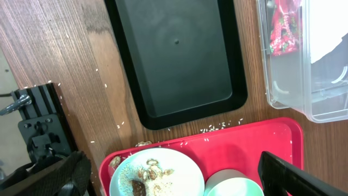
Prompt: how far the tub at <304, 59> from gripper fingers
Response: My estimate: 23.4 centimeters.

Prompt: Determine if the end effector, advanced 8 centimeters along its pointing direction, would still be short of the plate at <155, 174>. Return a boolean.
Response: True

Prompt: Would moving the gripper 11 centimeters in its pointing direction leave it still before the black tray at <180, 59>? Return a boolean.
Response: True

